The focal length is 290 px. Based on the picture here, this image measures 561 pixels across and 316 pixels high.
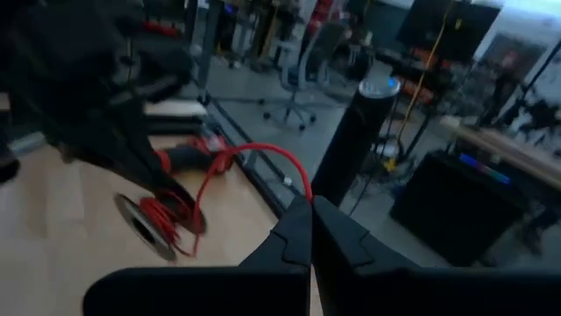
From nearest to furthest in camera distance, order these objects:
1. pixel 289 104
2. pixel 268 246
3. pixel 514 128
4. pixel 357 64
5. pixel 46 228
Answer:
pixel 268 246
pixel 46 228
pixel 514 128
pixel 289 104
pixel 357 64

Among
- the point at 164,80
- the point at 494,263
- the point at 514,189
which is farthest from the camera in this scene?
the point at 494,263

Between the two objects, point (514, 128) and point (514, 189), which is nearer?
point (514, 189)

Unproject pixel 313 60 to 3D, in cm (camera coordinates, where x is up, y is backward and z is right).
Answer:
(94.3, -270.7, 28.8)

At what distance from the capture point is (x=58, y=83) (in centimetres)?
19.4

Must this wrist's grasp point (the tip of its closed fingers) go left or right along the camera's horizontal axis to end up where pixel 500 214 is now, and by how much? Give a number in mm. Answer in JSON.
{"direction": "right", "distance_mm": 1236}

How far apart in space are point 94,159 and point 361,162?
908 millimetres

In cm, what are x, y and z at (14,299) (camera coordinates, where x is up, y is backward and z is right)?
(-15.0, -30.4, -28.8)

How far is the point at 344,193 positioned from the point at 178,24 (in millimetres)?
2840

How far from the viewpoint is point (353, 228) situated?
2.93 inches

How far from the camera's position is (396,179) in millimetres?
2418

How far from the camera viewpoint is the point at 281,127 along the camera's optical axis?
288.3 cm

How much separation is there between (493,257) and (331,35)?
7.413 feet

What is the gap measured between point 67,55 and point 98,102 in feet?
0.153

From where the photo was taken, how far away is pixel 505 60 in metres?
3.708

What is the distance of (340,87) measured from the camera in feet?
15.607

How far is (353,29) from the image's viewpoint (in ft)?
15.422

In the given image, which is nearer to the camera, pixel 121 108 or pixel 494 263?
pixel 121 108

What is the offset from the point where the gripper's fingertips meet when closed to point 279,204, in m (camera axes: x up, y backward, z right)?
(-0.069, -0.450, -0.018)

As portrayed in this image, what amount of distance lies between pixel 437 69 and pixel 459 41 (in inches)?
9.20

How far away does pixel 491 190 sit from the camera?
5.366 feet

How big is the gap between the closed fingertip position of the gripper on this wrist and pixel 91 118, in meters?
0.182

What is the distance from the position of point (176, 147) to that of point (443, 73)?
7.508 feet

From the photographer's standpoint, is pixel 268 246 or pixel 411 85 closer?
pixel 268 246

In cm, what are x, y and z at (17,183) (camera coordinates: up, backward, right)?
(-3.6, -42.5, -40.1)

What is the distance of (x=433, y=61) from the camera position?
7.244 ft

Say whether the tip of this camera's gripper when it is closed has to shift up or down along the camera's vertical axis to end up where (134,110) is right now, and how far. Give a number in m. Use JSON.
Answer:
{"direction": "up", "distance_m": 0.057}
